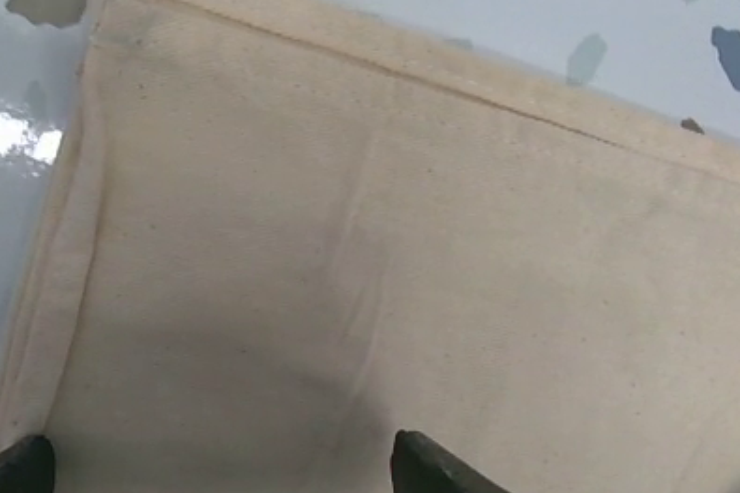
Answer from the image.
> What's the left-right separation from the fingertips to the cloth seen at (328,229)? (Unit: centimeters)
right by 2.2 cm
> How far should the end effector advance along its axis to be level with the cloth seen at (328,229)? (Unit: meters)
approx. 0.032 m
